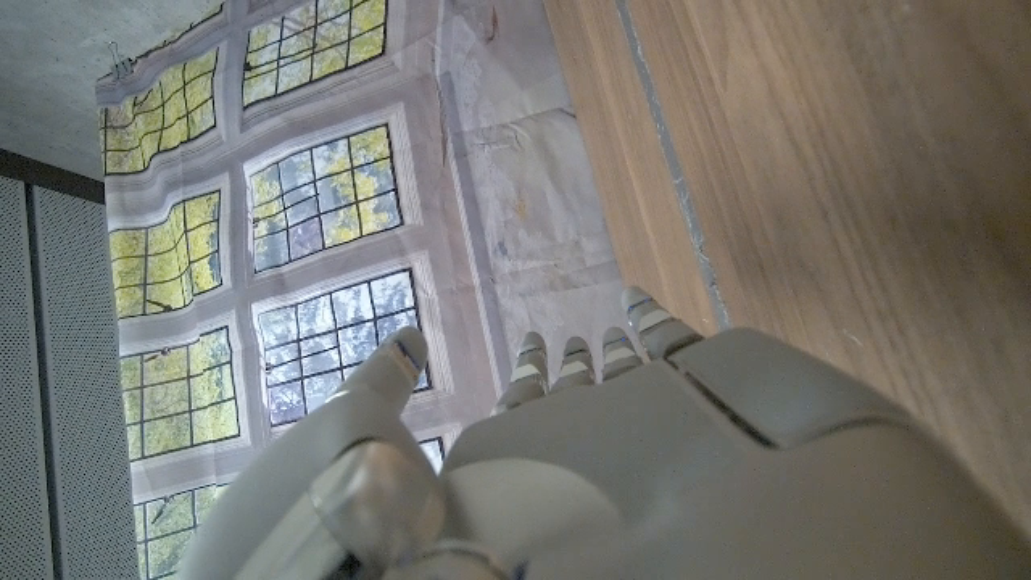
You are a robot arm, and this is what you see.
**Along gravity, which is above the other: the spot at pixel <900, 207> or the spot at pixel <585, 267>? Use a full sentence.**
The one that's higher is the spot at pixel <585, 267>.

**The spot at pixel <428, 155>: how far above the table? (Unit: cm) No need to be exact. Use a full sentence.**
The spot at pixel <428, 155> is 24 cm above the table.

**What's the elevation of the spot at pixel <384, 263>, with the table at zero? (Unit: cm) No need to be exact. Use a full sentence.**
Measured up from the table, the spot at pixel <384, 263> is at 34 cm.

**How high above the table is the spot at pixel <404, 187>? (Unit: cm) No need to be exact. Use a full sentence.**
Measured up from the table, the spot at pixel <404, 187> is at 29 cm.

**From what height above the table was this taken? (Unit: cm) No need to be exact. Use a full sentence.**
The lens's height over the table is 12 cm.

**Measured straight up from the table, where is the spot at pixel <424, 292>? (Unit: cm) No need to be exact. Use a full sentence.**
Measured up from the table, the spot at pixel <424, 292> is at 29 cm.

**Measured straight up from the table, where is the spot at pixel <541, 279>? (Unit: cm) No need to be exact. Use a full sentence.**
Measured up from the table, the spot at pixel <541, 279> is at 11 cm.

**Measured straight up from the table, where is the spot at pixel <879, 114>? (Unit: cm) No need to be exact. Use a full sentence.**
The spot at pixel <879, 114> is 0 cm above the table.

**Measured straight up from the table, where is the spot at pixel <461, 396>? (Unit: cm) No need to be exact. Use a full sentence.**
Measured up from the table, the spot at pixel <461, 396> is at 27 cm.

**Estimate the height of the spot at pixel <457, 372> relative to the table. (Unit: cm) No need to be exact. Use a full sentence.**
The spot at pixel <457, 372> is 27 cm above the table.

